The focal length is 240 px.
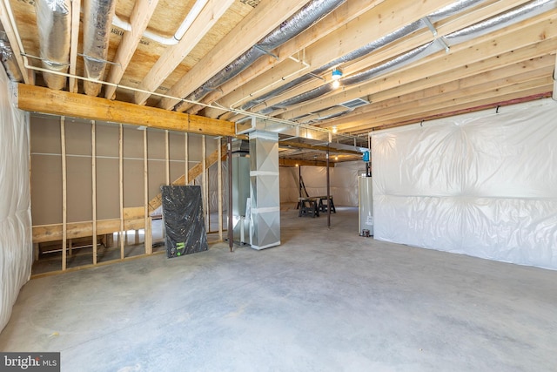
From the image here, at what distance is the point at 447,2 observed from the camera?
1745mm

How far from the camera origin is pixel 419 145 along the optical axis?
471 centimetres

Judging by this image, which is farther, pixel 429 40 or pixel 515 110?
pixel 515 110

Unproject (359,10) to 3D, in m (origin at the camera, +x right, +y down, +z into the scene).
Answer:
(0.62, -1.34, 1.86)

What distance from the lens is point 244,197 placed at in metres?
5.15

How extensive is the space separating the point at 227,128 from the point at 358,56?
3.01 m

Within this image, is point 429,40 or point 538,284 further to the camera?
point 538,284

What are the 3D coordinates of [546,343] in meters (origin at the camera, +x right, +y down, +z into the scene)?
(2.05, 1.20, 1.86)

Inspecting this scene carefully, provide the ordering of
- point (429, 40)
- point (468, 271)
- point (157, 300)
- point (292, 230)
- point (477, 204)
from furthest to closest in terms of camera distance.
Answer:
point (292, 230)
point (477, 204)
point (468, 271)
point (157, 300)
point (429, 40)

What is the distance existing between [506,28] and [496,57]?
0.76m

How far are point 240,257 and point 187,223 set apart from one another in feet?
4.05

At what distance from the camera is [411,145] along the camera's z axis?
4.82 meters

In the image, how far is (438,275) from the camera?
3268 mm

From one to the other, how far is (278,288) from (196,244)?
2.29 metres

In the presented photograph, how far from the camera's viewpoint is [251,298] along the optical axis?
266 centimetres

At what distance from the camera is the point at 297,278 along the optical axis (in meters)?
3.23

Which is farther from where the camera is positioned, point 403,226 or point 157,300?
point 403,226

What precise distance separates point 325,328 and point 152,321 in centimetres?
157

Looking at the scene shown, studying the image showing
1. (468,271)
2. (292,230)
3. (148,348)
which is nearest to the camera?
(148,348)

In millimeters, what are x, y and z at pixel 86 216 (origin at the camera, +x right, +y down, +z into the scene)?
(-3041, 483, 3854)

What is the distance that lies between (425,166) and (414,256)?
1.71 m

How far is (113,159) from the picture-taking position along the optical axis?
410 cm

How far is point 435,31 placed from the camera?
6.93 ft
